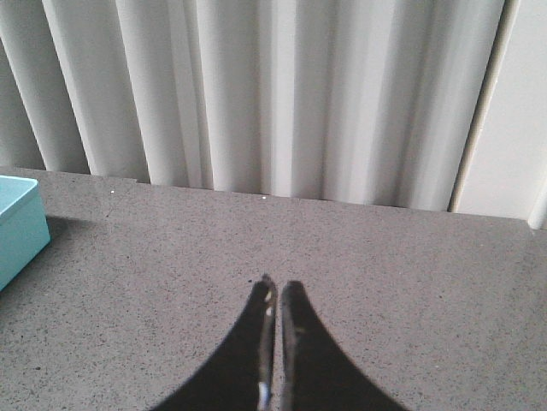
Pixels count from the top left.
range to the surface at (114,366) = 46.6 cm
the surface at (261,56) distance from the surface at (114,366) = 46.9 cm
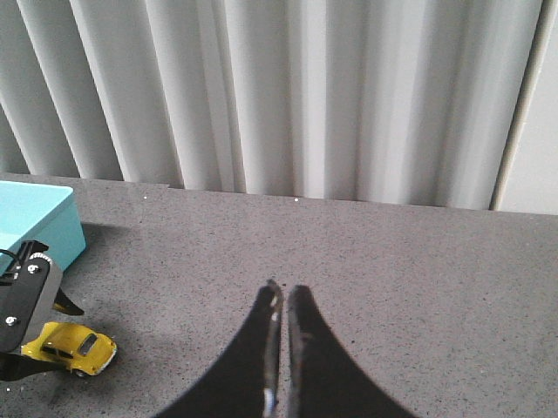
range to the surface at (71,273) = 61.7 cm
the surface at (16,46) distance from the surface at (71,273) = 43.7 cm
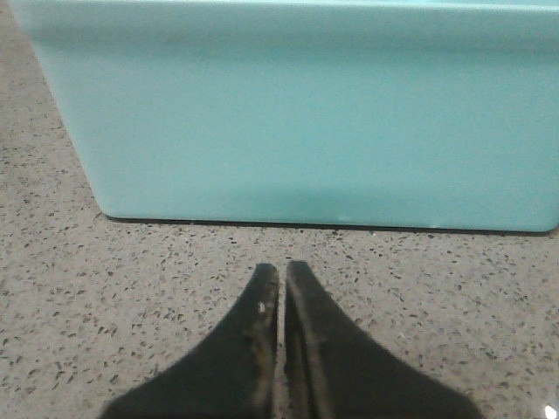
range to the surface at (175,372) = 6.3 cm
the surface at (60,57) distance from the surface at (382,37) = 11.5 cm
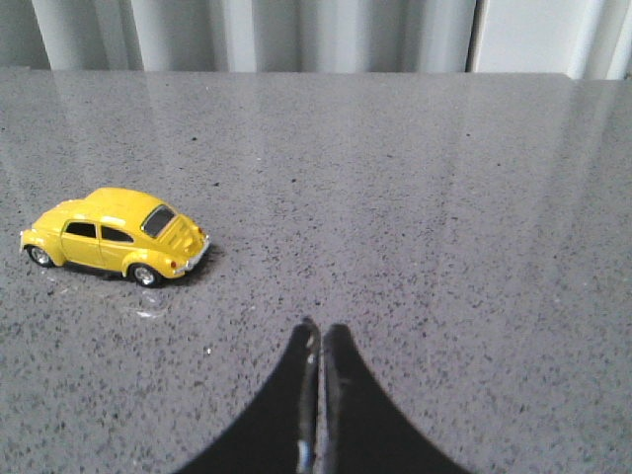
range to the surface at (277,392) = 8.2 cm
the surface at (61,349) distance from the surface at (277,392) = 19.8 cm
